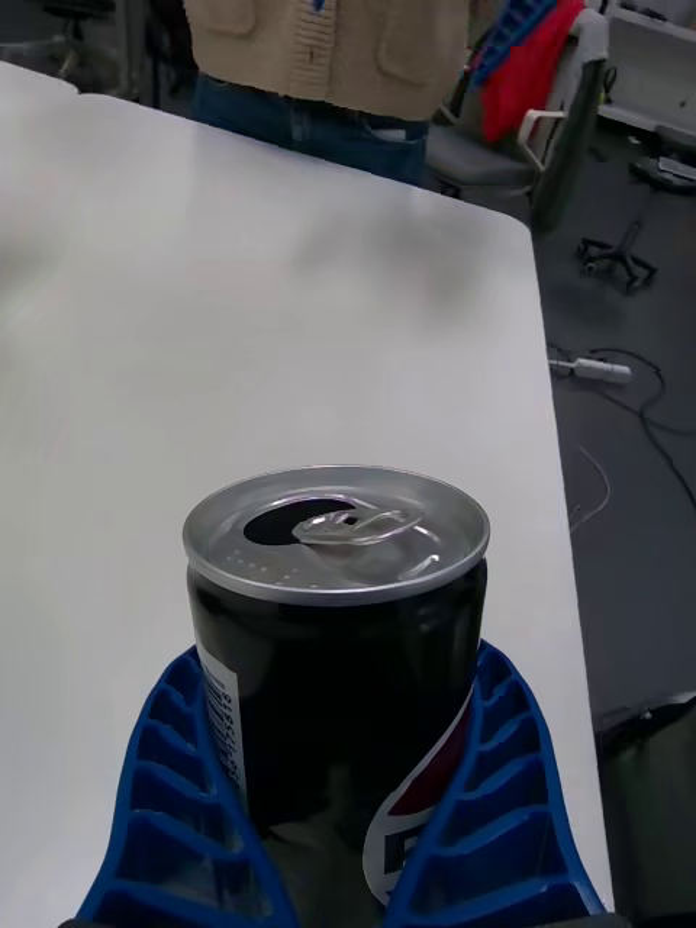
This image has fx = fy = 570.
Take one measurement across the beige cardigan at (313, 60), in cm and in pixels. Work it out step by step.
True size ≈ 33.5 cm
Endpoints: (196, 60), (464, 60)
Apparent size = 464 - 196 = 268 px
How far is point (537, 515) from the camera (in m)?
0.36
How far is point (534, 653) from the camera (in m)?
0.29
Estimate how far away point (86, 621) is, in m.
0.25
